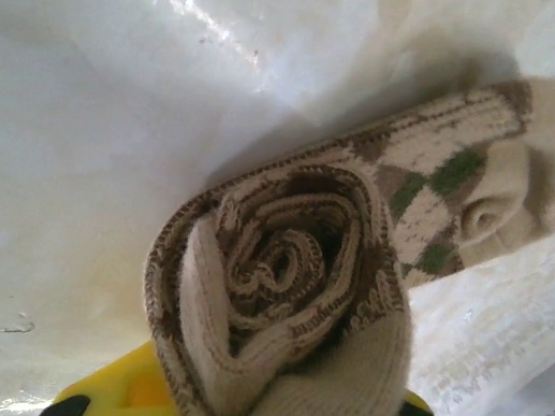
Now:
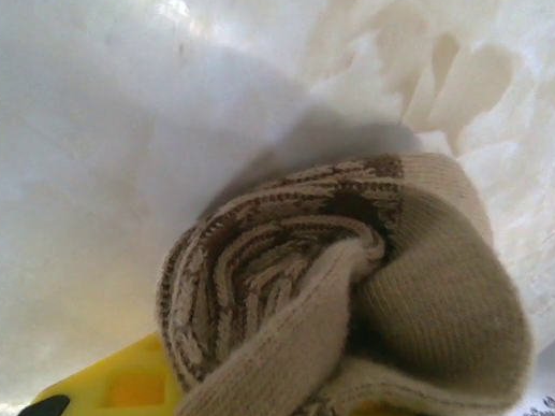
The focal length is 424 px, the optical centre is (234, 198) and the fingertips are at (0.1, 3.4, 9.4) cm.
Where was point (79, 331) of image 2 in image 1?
[128, 295]
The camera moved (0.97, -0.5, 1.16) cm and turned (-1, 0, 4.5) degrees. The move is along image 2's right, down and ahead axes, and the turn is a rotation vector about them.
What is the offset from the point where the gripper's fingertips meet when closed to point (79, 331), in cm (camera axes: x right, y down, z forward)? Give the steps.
Match in image 1: (128, 295)
Lens distortion: small
With the camera's turn undone = (128, 295) rotated by (1, 0, -4.5) degrees = (136, 295)
Parallax in x = 136 - 79 = 57 px
Pixels from centre = 136 - 234 = -98 px
Depth = (focal length · move right - pixels from centre · move ahead) / parallax = (424 · 0.97 - (-98) · 1.16) / 57 = (411.28 - (-113.68)) / 57 = 524.96 / 57 = 9.2 cm
Right of the camera = (x - centre x) · depth / focal length = (79 - 234) · 9.2 / 424 = -3.4 cm
Down from the camera = (y - centre y) · depth / focal length = (331 - 198) · 9.2 / 424 = 2.9 cm
Offset = (right, down, depth) - fingertips = (-3.4, 2.9, 9.2) - (0.1, 3.4, 9.4) = (-3.5, -0.5, -0.2) cm
Between the fingers? maybe
